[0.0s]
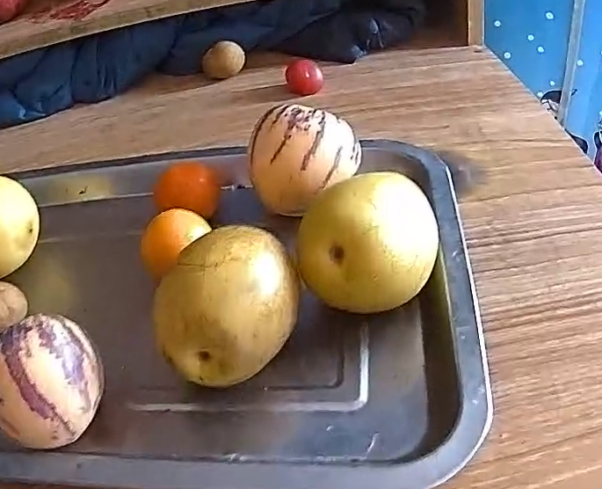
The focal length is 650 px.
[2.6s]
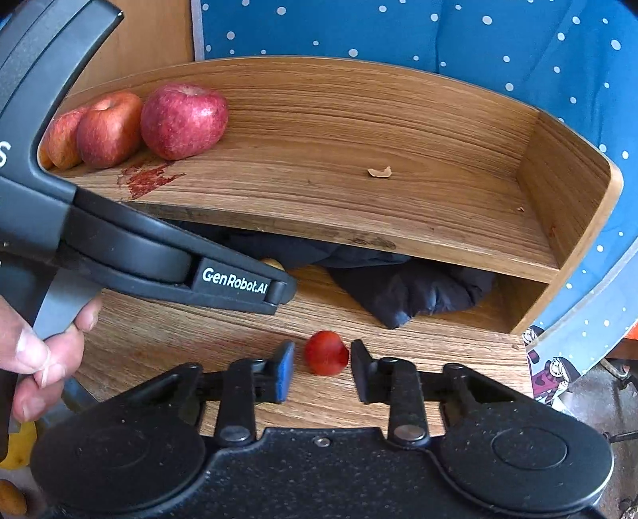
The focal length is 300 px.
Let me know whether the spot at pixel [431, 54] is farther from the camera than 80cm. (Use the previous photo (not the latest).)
No.
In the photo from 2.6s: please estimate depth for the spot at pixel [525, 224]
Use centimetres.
~16.0cm.
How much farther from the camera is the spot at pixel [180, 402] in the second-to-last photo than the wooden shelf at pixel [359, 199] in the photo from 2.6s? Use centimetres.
7.9cm.
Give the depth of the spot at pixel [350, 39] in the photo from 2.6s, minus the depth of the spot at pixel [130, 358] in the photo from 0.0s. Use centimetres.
-9.7cm.
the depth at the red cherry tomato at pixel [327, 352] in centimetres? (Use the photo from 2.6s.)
~15.6cm.
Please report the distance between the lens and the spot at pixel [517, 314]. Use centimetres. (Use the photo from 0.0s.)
~26.1cm.
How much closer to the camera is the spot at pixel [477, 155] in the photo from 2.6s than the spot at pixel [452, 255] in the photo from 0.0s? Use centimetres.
7.5cm.
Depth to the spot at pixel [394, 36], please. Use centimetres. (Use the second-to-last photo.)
~46.1cm.
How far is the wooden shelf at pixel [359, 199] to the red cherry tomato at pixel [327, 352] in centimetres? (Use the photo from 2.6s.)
~8.7cm.
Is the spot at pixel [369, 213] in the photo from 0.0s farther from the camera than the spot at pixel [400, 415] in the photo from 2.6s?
Yes.
